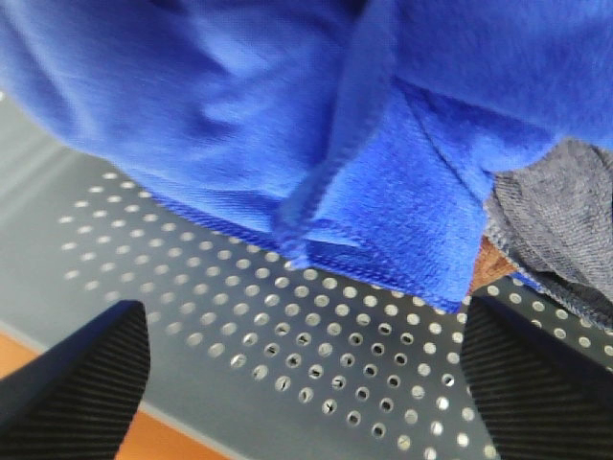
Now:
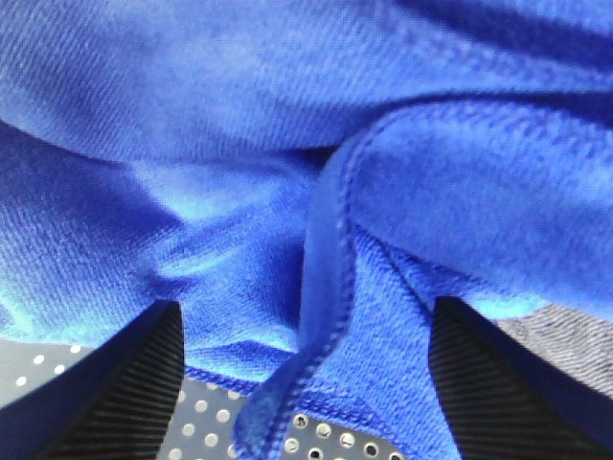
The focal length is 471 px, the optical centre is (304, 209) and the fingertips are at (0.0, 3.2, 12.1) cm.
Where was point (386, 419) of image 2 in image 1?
[390, 254]
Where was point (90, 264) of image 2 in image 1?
[151, 85]
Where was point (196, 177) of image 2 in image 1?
[246, 22]
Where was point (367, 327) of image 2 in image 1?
[382, 174]
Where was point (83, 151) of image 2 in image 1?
out of view
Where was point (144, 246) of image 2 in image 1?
[195, 83]
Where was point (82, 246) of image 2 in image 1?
[146, 67]
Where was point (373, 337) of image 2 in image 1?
[387, 183]
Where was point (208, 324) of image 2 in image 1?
[240, 169]
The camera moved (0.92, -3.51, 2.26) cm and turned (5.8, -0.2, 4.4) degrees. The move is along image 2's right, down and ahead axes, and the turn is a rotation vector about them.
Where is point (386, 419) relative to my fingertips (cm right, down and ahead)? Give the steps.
Same point in image 1: (390, 254)
Lens distortion: small
Corrected for the turn = (390, 254) rotated by (-5.8, 0.2, -4.4) degrees = (398, 296)
Disparity in y = 296 - 419 = -123 px
Pixels from centre = 296 - 209 = 87 px
Depth = (focal length * move down - pixels from centre * move ahead) / disparity = (471 * (-3.51) - 87 * 2.26) / (-123) = (-1653.21 - 196.62) / (-123) = -1849.83 / (-123) = 15.0 cm
Right of the camera = (x - centre x) * depth / focal length = (386 - 304) * 15.0 / 471 = 2.6 cm
Down from the camera = (y - centre y) * depth / focal length = (419 - 209) * 15.0 / 471 = 6.7 cm
From the fingertips = (right, down, depth) - fingertips = (2.6, 6.7, 15.0) - (0.0, 3.2, 12.1) = (2.6, 3.5, 2.9) cm
Between the fingers? no
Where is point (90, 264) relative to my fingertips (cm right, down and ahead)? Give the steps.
Same point in image 1: (151, 85)
Lens distortion: small
Corrected for the turn = (151, 85) rotated by (-5.8, 0.2, -4.4) degrees = (149, 147)
Disparity in y = 147 - 264 = -117 px
Pixels from centre = 147 - 209 = -62 px
Depth = (focal length * move down - pixels from centre * move ahead) / disparity = (471 * (-3.51) - (-62) * 2.26) / (-117) = (-1653.21 - (-140.12)) / (-117) = -1513.09 / (-117) = 12.9 cm
Right of the camera = (x - centre x) * depth / focal length = (90 - 304) * 12.9 / 471 = -5.9 cm
Down from the camera = (y - centre y) * depth / focal length = (264 - 209) * 12.9 / 471 = 1.5 cm
From the fingertips = (right, down, depth) - fingertips = (-5.9, 1.5, 12.9) - (0.0, 3.2, 12.1) = (-5.9, -1.7, 0.8) cm
Between the fingers? no
